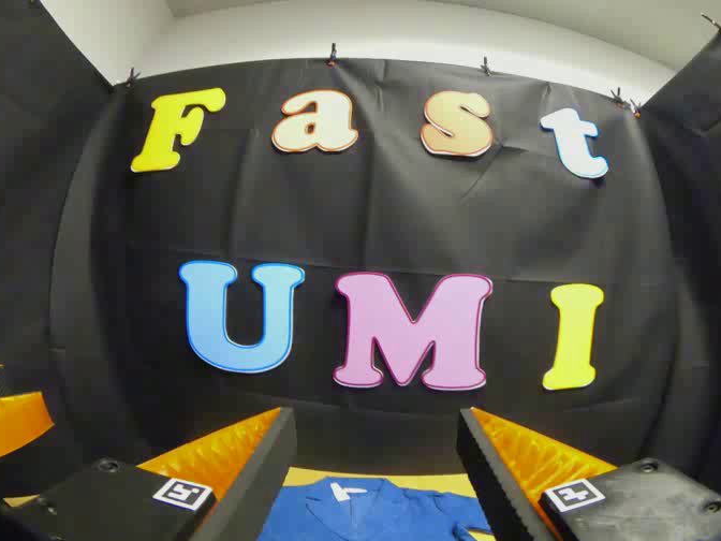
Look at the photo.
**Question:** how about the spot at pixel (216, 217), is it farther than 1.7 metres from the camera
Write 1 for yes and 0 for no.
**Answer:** 0

